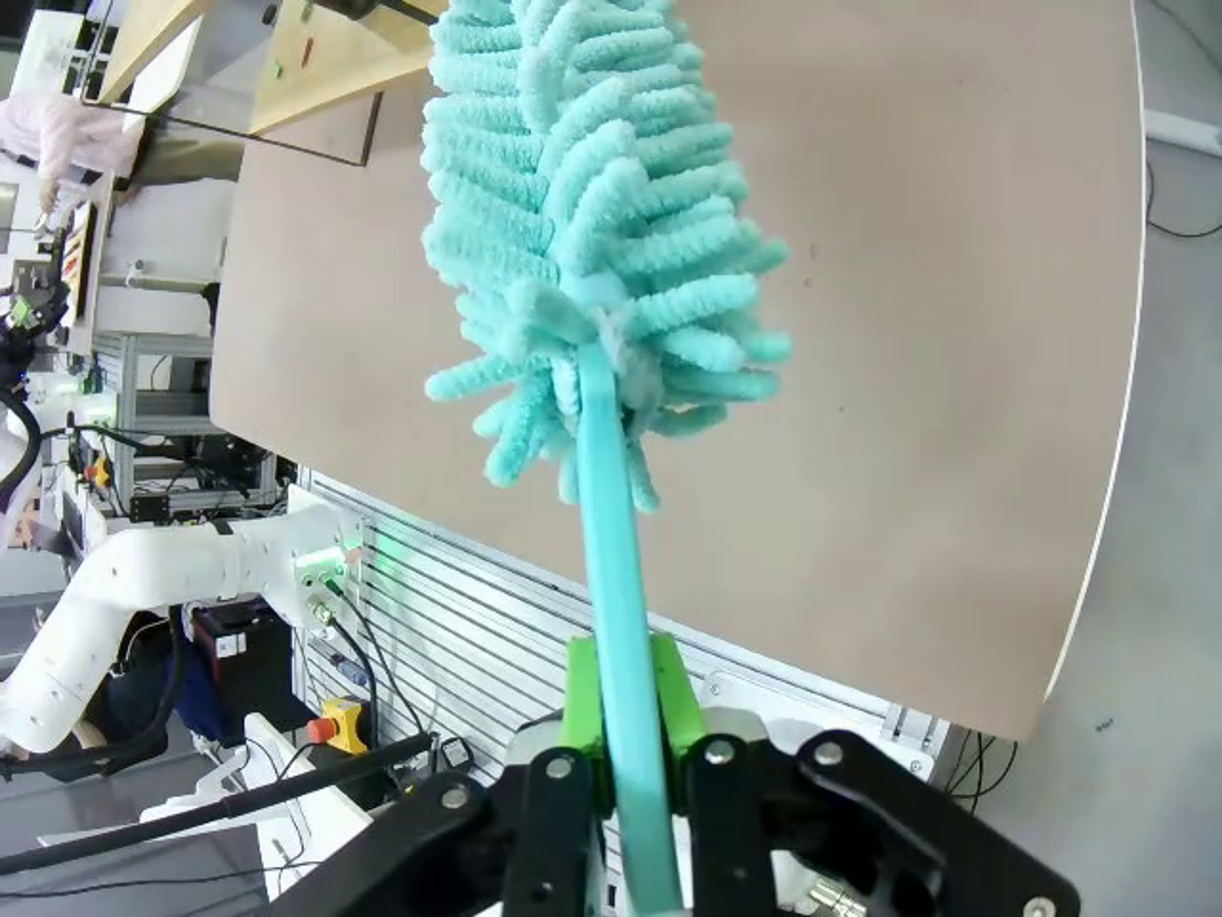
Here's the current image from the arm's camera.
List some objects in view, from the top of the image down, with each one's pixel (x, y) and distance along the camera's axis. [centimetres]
light wooden board: [317, 58], 52.4 cm
light wooden board: [953, 188], 38.2 cm

